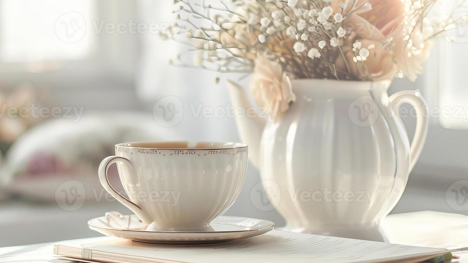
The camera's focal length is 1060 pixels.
<question>The white saucer is bigger or the white teacup is bigger?</question>
<answer>white saucer</answer>
<question>how far away is the white saucer from the camera in this shot
Report lengths in m. Digits only.</question>
<answer>0.82</answer>
<question>Need the farther of the white teacup and the blurred cushion near (x=72, y=154) from the camera.</question>
<answer>blurred cushion</answer>
<question>What's the distance to the white ceramic pitcher from the camera position? Report lengths in m. Digits only.</question>
<answer>0.92</answer>
